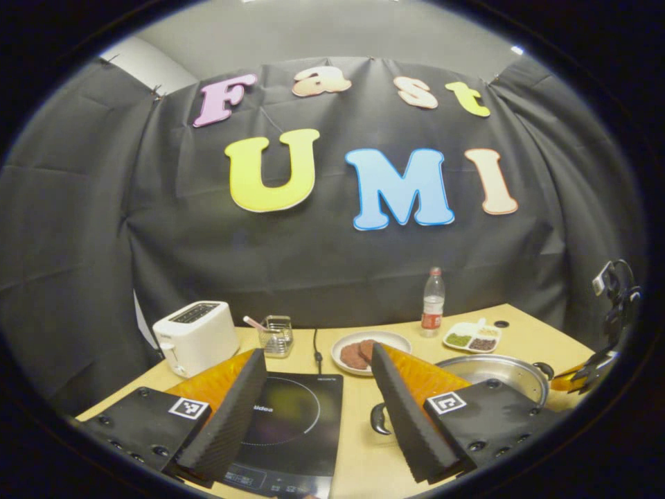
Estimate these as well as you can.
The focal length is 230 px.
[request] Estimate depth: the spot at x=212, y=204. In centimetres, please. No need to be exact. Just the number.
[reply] 70
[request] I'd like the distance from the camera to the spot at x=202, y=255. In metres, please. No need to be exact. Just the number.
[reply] 0.71
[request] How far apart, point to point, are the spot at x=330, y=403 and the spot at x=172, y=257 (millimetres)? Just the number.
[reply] 787
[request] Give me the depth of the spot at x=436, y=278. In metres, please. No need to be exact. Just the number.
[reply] 0.60
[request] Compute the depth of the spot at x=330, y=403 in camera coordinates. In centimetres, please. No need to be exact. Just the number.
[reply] 30
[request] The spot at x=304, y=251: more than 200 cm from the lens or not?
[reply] no
